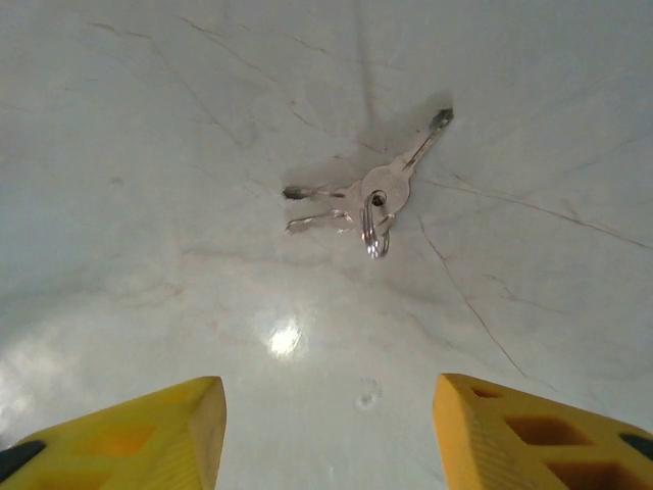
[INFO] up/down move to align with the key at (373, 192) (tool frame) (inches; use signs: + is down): -1.1
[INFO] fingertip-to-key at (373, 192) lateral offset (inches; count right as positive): +0.6
